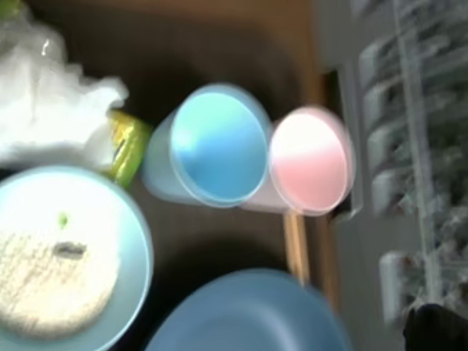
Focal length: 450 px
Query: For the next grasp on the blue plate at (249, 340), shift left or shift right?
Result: The blue plate at (249, 340) lies to the gripper's right.
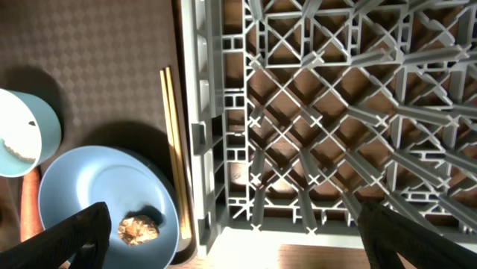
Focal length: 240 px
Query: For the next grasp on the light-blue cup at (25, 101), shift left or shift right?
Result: The light-blue cup at (25, 101) lies to the gripper's left.
